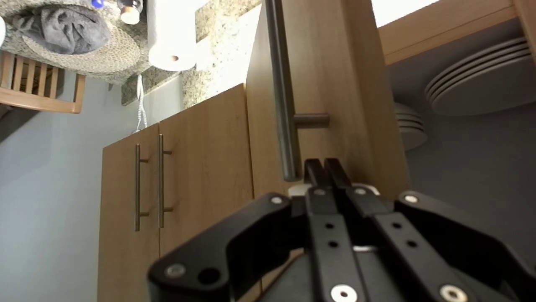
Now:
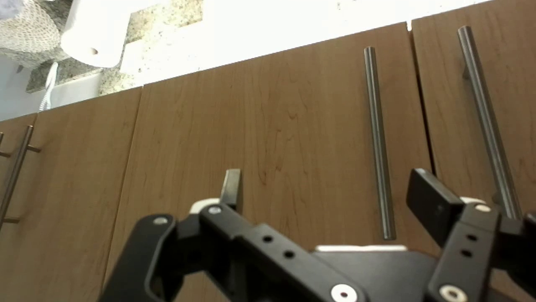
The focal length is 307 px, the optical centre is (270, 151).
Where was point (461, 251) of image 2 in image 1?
on the gripper
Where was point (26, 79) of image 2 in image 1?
[119, 95]
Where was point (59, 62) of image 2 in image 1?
[142, 73]
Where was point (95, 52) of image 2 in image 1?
[176, 58]
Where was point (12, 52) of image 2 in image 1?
[105, 74]
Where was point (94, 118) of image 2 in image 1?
[209, 118]
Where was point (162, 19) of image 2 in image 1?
[222, 12]
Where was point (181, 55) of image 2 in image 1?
[248, 42]
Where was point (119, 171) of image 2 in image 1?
[244, 158]
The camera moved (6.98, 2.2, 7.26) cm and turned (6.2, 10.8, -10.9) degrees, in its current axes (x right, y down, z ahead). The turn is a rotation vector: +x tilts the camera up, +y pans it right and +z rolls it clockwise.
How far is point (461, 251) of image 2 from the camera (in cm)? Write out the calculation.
In image 1: it moves with the camera, so can't triangulate
Depth ≈ 8.7 cm
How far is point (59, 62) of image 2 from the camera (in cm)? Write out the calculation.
In image 1: (142, 73)
Lens distortion: small
Without the rotation = (142, 73) rotated by (-6.2, -10.8, 10.9) degrees = (88, 72)
Shift in x = 88 - 59 = 29 px
Pixels from centre = 88 - 270 = -182 px
Depth = (focal length · move right - pixels from centre · move ahead) / shift = (307 · 6.98 - (-182) · 7.26) / 29 = (2142.86 - (-1321.32)) / 29 = 3464.18 / 29 = 119.5 cm
